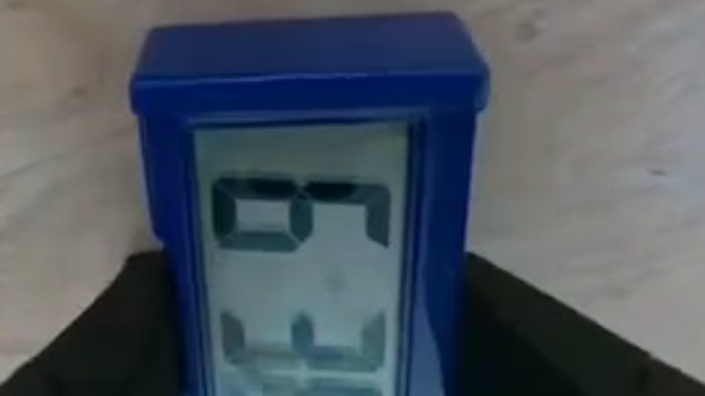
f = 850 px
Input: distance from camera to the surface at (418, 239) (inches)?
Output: About 3.7in.
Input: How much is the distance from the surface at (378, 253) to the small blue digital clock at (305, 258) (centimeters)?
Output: About 0.8cm.
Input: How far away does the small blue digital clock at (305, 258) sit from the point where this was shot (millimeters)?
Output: About 95mm.
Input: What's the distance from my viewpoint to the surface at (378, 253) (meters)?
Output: About 0.095m.
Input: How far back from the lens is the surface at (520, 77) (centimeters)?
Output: About 9.6cm.
